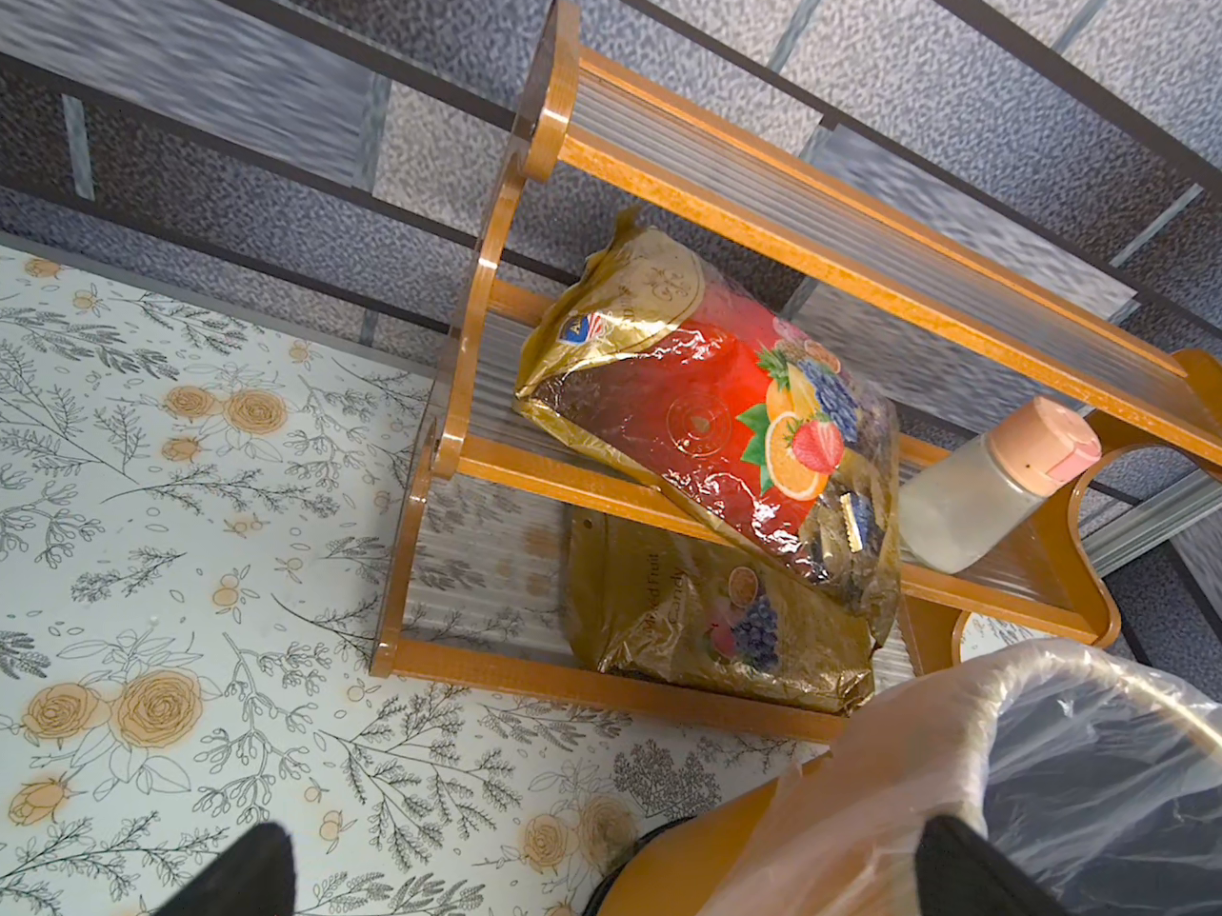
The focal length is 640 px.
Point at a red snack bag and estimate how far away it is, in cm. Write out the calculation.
Pixel: (667, 377)
Endpoints: (556, 302), (895, 515)
Span in the image = √((895 − 556)² + (515 − 302)²) = 400 px
True span ≈ 22.1 cm
Distance = focal length × true span / span in the image = 640 × 22.1 / 400 = 35.4 cm
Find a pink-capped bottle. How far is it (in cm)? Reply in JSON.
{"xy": [971, 496], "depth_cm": 40.5}
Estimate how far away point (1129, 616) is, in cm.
80.7
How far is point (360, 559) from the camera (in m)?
0.434
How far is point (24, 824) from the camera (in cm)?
29.1
